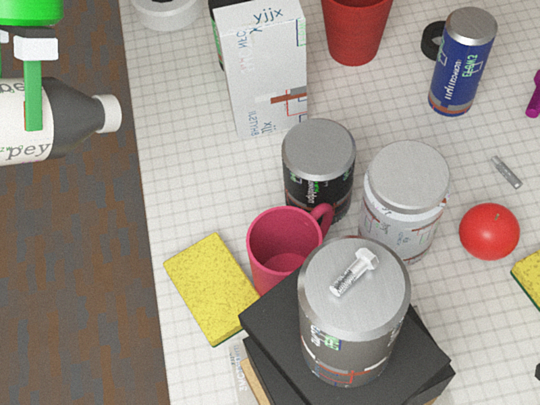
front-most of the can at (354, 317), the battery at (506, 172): The can.
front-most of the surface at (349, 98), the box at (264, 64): The box at (264, 64).
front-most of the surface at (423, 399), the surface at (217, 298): The surface at (423, 399).
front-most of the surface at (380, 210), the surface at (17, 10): The surface at (17, 10).
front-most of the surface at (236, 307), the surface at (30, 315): The surface at (236, 307).
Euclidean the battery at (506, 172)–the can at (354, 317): 17.3 inches.
